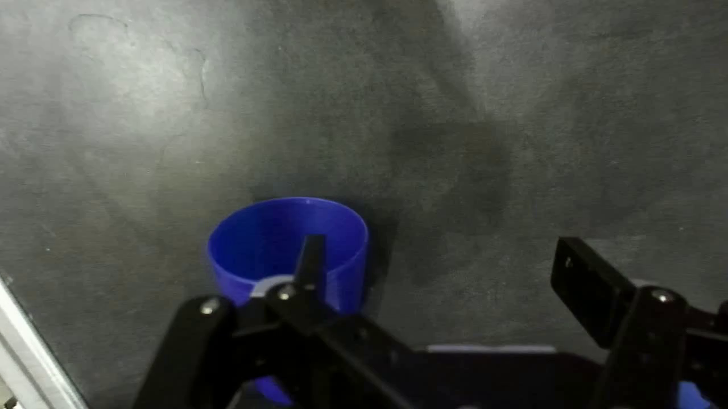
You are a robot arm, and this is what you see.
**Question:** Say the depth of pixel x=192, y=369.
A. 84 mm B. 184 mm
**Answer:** A.

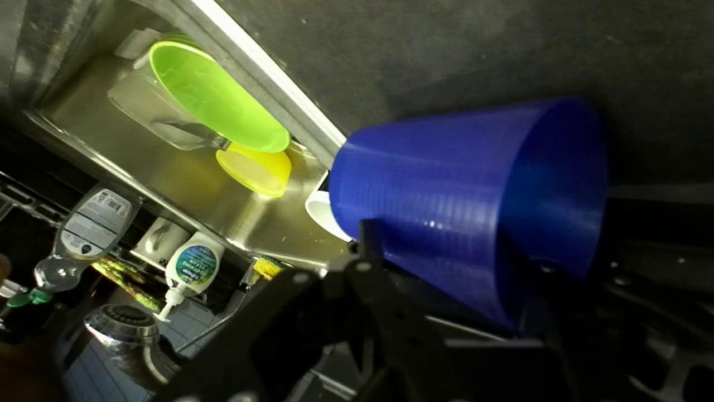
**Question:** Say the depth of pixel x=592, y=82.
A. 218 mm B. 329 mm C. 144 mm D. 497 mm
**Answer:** C.

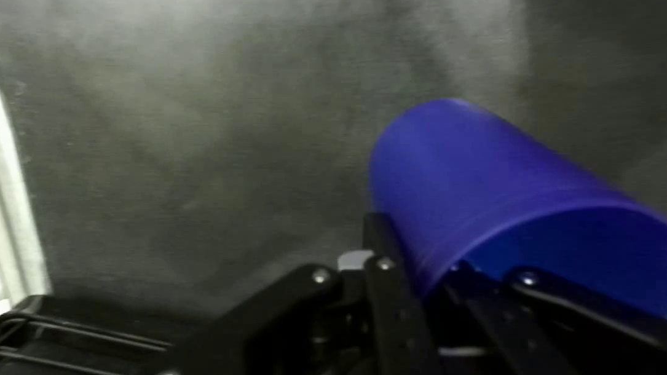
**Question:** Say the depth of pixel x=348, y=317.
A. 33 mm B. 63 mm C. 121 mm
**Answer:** C.

